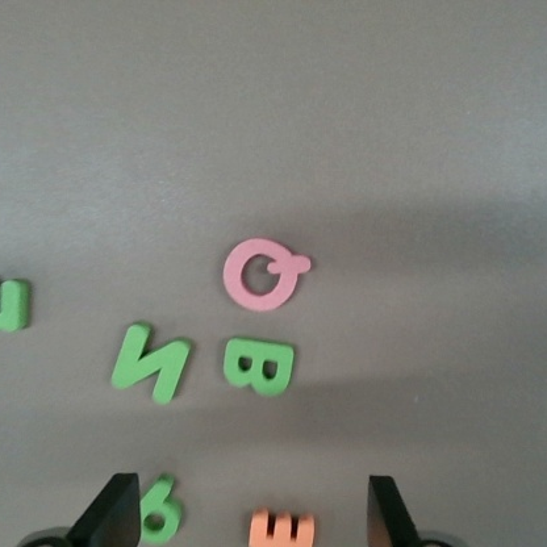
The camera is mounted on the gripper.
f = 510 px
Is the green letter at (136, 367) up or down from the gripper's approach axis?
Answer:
up
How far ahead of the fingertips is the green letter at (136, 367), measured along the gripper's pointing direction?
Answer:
~7.7 centimetres
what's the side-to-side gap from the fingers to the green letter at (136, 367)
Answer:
left by 5.9 centimetres
